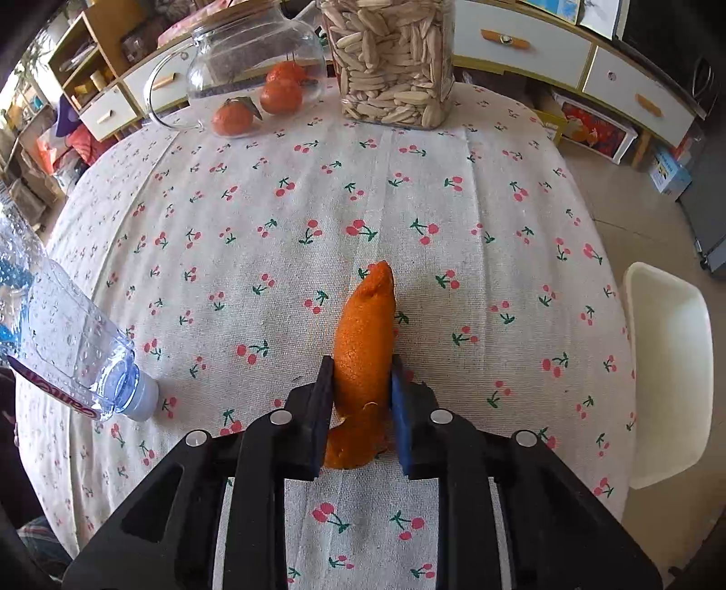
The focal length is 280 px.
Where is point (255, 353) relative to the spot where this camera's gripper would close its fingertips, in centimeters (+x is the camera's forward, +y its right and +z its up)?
(0.6, -5.7, 0.7)

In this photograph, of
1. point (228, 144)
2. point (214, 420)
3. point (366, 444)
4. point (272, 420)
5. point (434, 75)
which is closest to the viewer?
point (272, 420)

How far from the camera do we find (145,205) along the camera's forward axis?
0.637 ft

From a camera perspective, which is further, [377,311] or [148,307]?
[148,307]

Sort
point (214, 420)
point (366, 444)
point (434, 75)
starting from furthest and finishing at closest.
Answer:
1. point (434, 75)
2. point (214, 420)
3. point (366, 444)

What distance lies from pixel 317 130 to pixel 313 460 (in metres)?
0.22

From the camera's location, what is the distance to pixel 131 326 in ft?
0.49

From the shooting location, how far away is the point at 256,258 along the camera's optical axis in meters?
0.16

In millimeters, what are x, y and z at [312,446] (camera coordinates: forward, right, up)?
(70, -14, -42)

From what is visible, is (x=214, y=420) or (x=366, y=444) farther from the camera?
(x=214, y=420)

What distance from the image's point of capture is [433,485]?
103mm

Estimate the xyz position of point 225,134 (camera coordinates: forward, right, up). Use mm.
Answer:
(204, -128, 150)

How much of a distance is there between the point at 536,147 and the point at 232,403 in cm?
28.7

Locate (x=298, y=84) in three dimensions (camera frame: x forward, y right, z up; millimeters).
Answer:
(199, -59, 195)

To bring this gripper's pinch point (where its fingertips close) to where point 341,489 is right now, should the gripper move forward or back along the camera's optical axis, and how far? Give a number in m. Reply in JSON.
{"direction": "back", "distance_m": 0.023}

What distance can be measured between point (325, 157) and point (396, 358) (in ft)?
0.49

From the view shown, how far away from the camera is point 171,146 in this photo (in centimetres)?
22.5

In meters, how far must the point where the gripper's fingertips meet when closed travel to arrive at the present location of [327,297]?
0.04

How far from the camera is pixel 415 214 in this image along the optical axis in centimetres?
15.6

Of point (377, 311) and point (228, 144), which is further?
point (228, 144)

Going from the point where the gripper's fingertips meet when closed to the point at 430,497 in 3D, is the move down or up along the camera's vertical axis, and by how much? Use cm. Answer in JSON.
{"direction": "down", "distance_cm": 5.5}

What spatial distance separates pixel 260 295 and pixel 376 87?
0.553 feet

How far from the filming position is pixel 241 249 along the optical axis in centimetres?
16.2

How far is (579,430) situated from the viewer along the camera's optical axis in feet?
0.34

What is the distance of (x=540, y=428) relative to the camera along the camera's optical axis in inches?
4.18

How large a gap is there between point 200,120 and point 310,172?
145 millimetres

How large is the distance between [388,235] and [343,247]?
26mm
